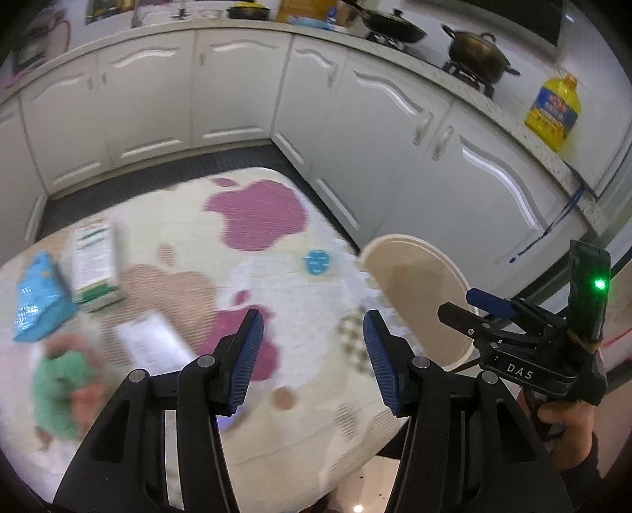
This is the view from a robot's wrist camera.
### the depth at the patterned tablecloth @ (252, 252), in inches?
10.3 in

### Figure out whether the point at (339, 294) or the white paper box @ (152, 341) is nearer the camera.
the white paper box @ (152, 341)

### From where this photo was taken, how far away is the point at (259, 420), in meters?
0.164 m

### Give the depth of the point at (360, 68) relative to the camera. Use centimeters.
62.3 cm

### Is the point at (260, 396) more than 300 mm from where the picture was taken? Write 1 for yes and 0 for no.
0

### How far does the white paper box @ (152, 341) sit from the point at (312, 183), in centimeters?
102.0 cm

